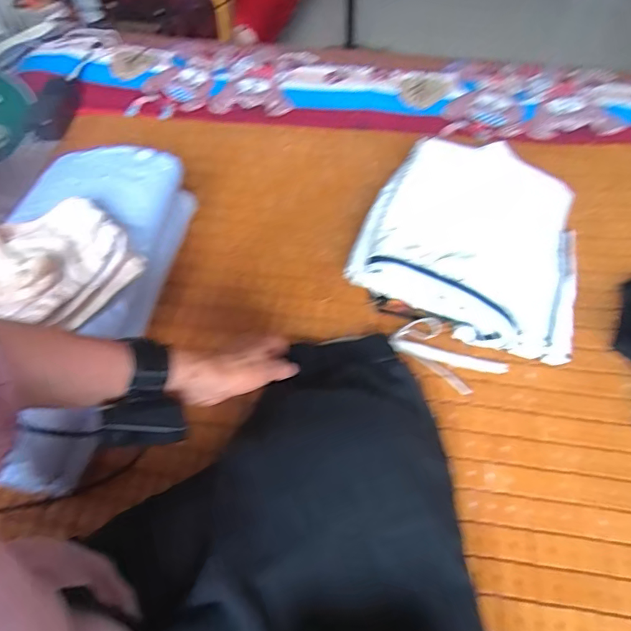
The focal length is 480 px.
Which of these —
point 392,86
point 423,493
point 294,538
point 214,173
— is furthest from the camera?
point 392,86

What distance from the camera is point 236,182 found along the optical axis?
0.861m

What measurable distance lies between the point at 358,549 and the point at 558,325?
1.362 ft

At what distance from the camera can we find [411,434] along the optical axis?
50.6cm

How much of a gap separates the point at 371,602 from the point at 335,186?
636 millimetres

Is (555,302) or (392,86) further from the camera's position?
(392,86)

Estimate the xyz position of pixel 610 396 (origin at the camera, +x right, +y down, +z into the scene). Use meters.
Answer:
(0.380, 0.104, 0.621)

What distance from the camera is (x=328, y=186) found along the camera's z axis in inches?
32.92

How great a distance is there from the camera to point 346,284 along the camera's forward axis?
0.723m

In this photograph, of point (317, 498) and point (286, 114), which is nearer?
point (317, 498)

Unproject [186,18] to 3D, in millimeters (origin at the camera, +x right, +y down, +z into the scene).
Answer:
(-418, -960, 1562)

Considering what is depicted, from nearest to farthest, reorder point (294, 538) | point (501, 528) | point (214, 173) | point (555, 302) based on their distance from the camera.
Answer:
point (294, 538) < point (501, 528) < point (555, 302) < point (214, 173)

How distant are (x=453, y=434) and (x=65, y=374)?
439 millimetres

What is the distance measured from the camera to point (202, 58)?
1.057 meters

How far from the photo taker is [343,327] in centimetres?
68.7

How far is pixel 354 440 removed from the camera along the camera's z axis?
1.546 ft

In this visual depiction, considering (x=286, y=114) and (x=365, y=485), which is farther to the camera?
(x=286, y=114)

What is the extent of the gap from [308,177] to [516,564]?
64.9 cm

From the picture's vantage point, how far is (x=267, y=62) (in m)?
1.056

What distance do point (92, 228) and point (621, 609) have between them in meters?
0.726

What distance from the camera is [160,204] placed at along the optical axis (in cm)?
66.9

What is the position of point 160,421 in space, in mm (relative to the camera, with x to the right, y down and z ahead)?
(-130, 89, 405)

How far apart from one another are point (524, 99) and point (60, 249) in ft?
2.898
